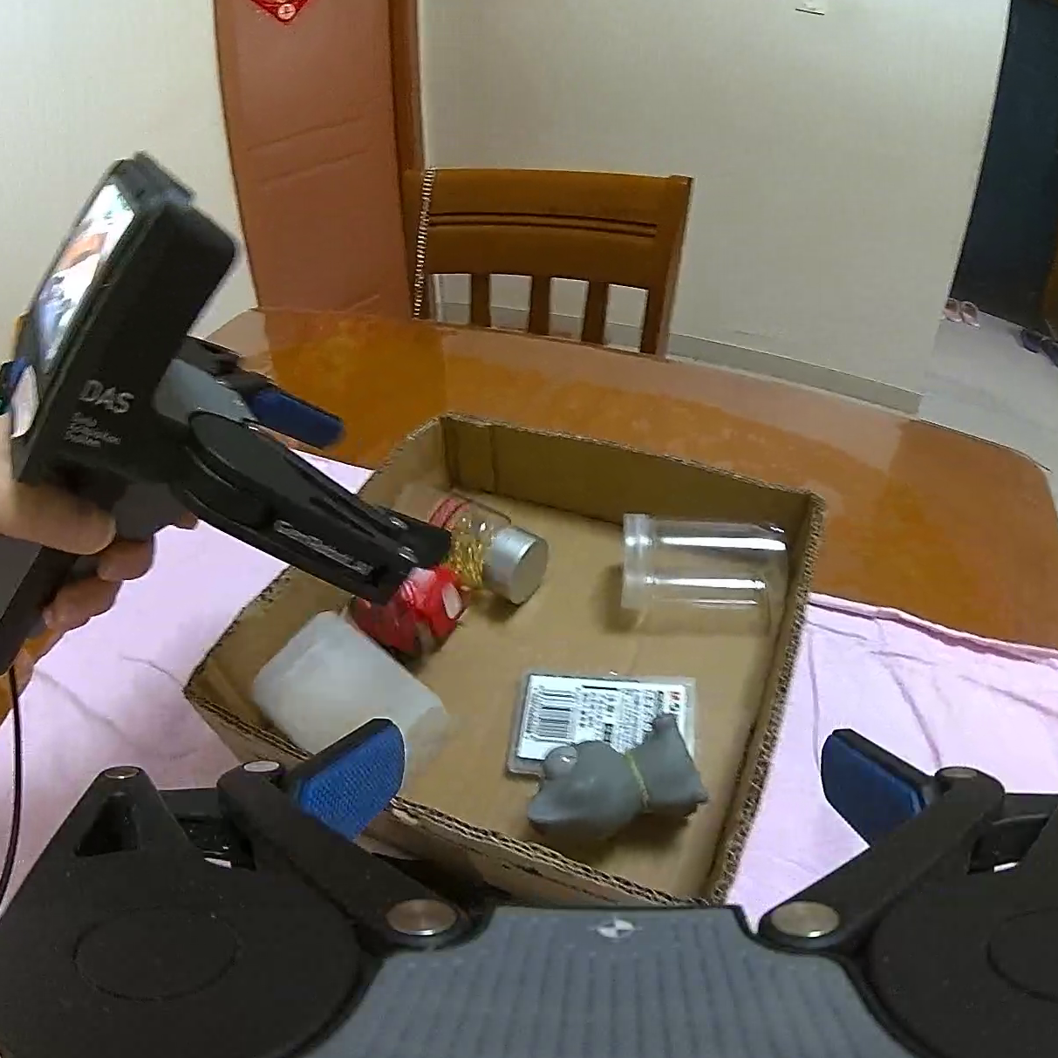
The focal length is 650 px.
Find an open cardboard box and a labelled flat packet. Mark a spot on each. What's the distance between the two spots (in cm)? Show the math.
Open cardboard box: at (799, 610), depth ≈ 29.7 cm
Labelled flat packet: at (601, 709), depth ≈ 30.8 cm
Difference in the image plane ≈ 10.5 cm
Depth difference = 30.8 − 29.7 = 1.1 cm
Total distance = √(difference in the image plane² + depth difference²) = √(10.5² + 1.1²) = 10.6 cm
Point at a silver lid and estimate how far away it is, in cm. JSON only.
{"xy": [497, 549], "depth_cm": 34.6}
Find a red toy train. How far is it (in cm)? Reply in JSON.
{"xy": [417, 603], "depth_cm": 32.4}
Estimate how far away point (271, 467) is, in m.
0.18
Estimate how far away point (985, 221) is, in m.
2.79
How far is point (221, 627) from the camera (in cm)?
36.3
